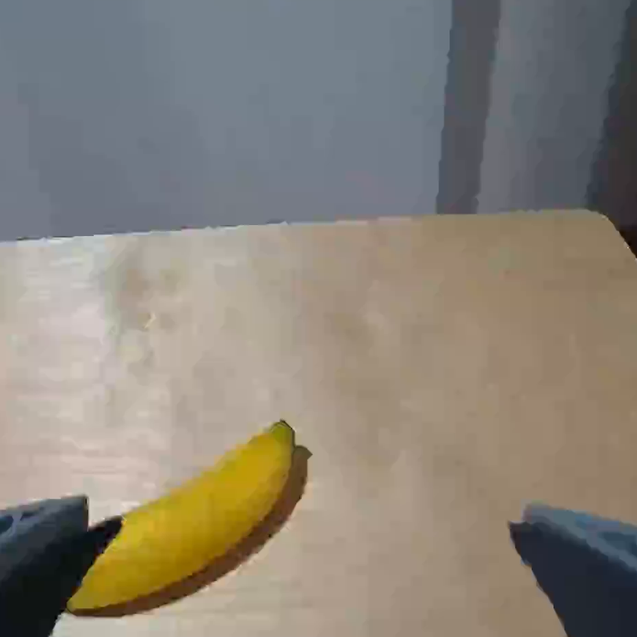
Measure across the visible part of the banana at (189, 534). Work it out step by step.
Actual size ≈ 3.6 cm
Edge pixels: (165, 494), (210, 569)
Apparent size = √((210 − 165)² + (569 − 494)²) = 87 px
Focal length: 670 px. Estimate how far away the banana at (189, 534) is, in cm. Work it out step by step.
Depth = focal length × actual size ÷ apparent size = 670 × 3.6 ÷ 87 = 27.7 cm
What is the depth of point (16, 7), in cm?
138.2
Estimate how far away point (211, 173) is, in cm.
167.4
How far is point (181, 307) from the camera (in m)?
0.42
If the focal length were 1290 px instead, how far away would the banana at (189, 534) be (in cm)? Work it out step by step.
Depth = focal length × actual size ÷ apparent size = 1290 × 3.6 ÷ 87 = 53.4 cm
